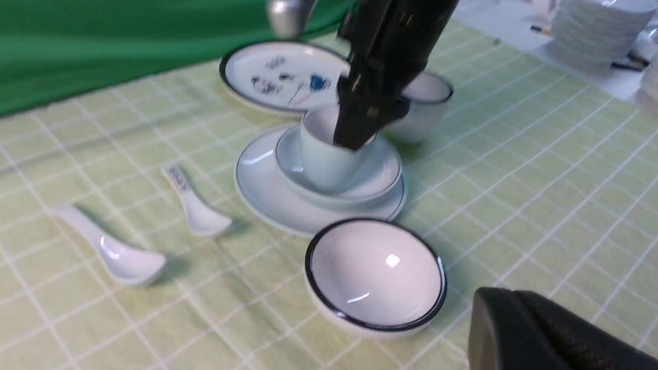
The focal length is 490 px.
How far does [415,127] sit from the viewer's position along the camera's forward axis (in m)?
0.570

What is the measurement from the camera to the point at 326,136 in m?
0.471

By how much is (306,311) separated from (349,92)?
18.3cm

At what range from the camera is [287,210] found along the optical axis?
18.87 inches

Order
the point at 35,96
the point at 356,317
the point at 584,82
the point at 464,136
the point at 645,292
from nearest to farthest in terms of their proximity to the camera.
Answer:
the point at 356,317, the point at 645,292, the point at 35,96, the point at 464,136, the point at 584,82

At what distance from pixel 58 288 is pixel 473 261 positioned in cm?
36.6

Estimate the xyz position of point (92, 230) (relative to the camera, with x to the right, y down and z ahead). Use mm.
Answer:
(-208, 40, 432)

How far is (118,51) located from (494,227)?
48.0 centimetres

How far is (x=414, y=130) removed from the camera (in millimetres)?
574

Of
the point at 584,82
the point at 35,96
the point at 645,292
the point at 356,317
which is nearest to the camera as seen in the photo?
the point at 356,317

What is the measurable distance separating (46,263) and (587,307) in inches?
18.82

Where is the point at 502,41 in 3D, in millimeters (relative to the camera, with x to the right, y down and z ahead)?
(300, -249, 860)

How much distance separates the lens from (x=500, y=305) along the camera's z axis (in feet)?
0.338

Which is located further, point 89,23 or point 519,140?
point 519,140

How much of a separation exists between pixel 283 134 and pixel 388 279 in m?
0.183

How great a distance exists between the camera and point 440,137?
0.623 meters

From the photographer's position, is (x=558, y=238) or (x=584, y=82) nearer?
(x=558, y=238)

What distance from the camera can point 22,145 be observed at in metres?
0.506

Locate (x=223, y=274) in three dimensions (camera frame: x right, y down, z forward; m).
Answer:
(-0.092, 0.077, 0.423)

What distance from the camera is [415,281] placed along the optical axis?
15.95 inches

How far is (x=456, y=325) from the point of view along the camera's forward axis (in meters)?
0.420

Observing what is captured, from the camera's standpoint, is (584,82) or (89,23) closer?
(89,23)

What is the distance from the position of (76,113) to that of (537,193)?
0.531 metres
